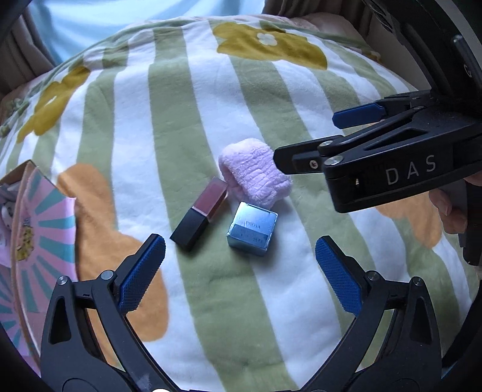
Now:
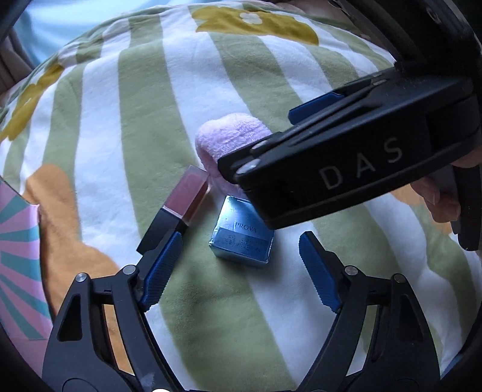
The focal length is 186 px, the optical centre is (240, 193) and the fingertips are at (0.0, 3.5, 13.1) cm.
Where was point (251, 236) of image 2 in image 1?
[256, 231]
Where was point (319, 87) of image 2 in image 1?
[322, 112]
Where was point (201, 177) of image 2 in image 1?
[222, 186]
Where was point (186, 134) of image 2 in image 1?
[210, 150]
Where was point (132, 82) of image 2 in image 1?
[162, 98]
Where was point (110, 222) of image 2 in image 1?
[145, 216]
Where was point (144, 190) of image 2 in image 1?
[175, 193]
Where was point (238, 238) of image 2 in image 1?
[247, 232]
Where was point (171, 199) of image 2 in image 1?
[199, 201]
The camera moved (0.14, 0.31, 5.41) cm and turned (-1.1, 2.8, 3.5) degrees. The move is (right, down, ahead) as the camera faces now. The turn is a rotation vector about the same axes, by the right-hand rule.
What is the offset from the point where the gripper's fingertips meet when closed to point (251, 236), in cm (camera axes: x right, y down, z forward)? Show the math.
Same point in image 1: (256, 231)
Lens distortion: small
Corrected for the turn = (256, 231) rotated by (1.1, -2.8, -3.5) degrees = (249, 226)
Shift in y = 226 − 236 = -10 px
Pixels from centre = 226 − 193 = 33 px
Depth = (focal length × move down − pixels from centre × move ahead) ÷ shift = (186 × 0.31 − 33 × 5.41) ÷ (-10) = (57.66 − 178.53) ÷ (-10) = -120.87 ÷ (-10) = 12.1 cm
Right of the camera = (x − centre x) × depth ÷ focal length = (251 − 240) × 12.1 ÷ 186 = 0.7 cm
Down from the camera = (y − centre y) × depth ÷ focal length = (236 − 193) × 12.1 ÷ 186 = 2.8 cm
Offset = (right, down, depth) − fingertips = (0.7, 2.8, 12.1) − (0.0, 3.5, 13.1) = (0.7, -0.7, -1.0) cm
If I closed now, would that point be between the fingertips? yes
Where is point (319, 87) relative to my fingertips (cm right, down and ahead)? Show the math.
Same point in image 1: (322, 112)
Lens distortion: too large to triangulate
Depth ≈ 20.9 cm
Right of the camera ≈ 11.0 cm
Down from the camera ≈ -14.6 cm
Offset = (right, down, depth) − fingertips = (11.0, -14.6, 20.9) − (0.0, 3.5, 13.1) = (11.0, -18.1, 7.8) cm
If I closed now, would that point be between the fingertips? no
